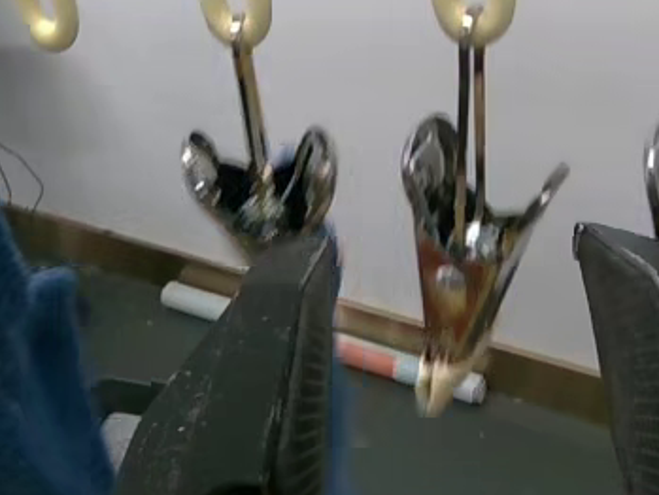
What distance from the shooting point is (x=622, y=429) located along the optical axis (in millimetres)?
88

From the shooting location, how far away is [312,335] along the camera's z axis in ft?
0.26

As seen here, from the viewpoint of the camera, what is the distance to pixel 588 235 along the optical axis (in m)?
0.10

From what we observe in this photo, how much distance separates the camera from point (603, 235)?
9.6cm

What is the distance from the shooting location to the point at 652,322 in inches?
3.03

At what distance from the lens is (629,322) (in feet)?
0.28
